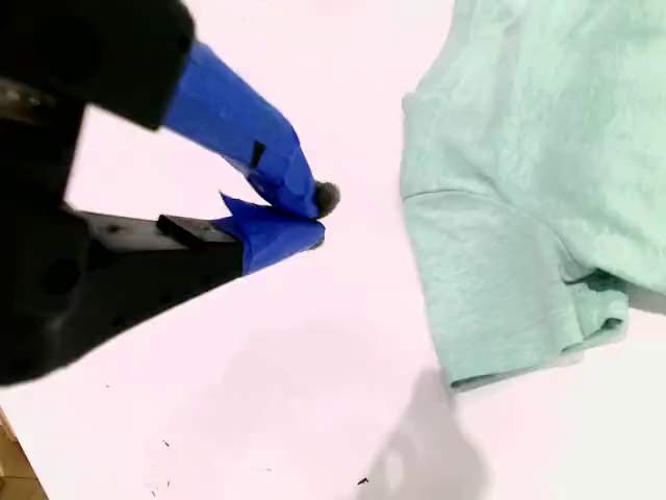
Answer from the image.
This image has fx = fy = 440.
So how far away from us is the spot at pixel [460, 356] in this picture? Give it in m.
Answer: About 0.153 m.
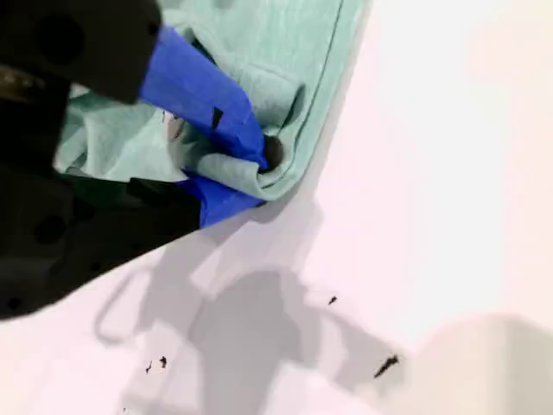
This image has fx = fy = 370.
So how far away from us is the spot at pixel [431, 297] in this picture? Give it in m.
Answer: About 0.079 m.
